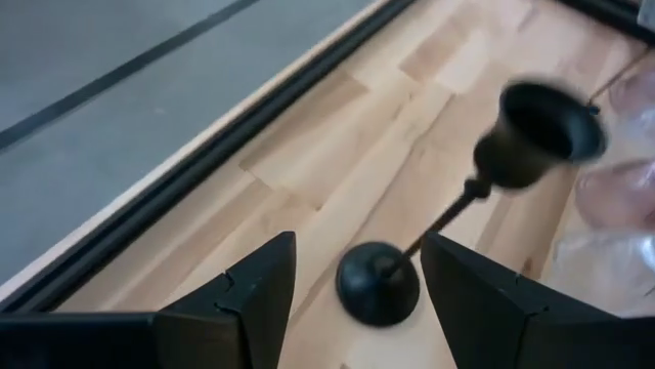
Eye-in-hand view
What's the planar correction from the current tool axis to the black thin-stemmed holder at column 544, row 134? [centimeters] 5.9 cm right, 3.5 cm up
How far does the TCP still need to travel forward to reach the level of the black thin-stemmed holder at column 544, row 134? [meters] about 0.009 m
